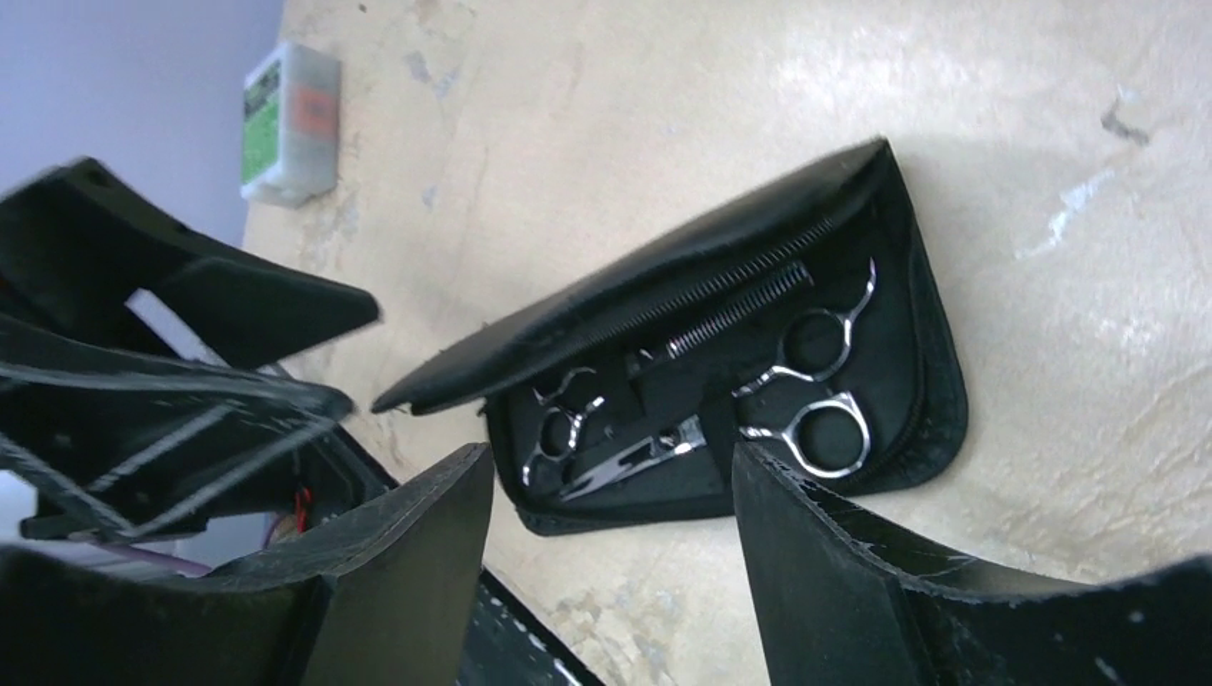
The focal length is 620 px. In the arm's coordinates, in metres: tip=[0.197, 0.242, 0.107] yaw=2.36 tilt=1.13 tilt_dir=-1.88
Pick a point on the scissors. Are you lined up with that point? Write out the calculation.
Scissors: pixel (558, 413)
Spot straight below the gripper: (800, 451)
Gap right in the picture ≈ -0.115 m
Gap up in the picture ≈ 0.014 m
Picture right, in the arm's axes = (cos(yaw), sin(yaw)) = (cos(2.36), sin(2.36)) = (-0.710, 0.704)
Picture up, in the arm's axes = (-sin(yaw), cos(yaw)) = (-0.704, -0.710)
Move = gap right * picture right + gap up * picture up = -0.115 * (-0.710, 0.704) + 0.014 * (-0.704, -0.710) = (0.072, -0.091) m
Target = tip + move = (0.197, 0.242) + (0.072, -0.091) = (0.269, 0.151) m
Length of the move = sqrt(0.072^2 + (-0.091)^2) = 0.116 m
Lined up (within 0.02 m)? 0.116 >= 0.02, so no
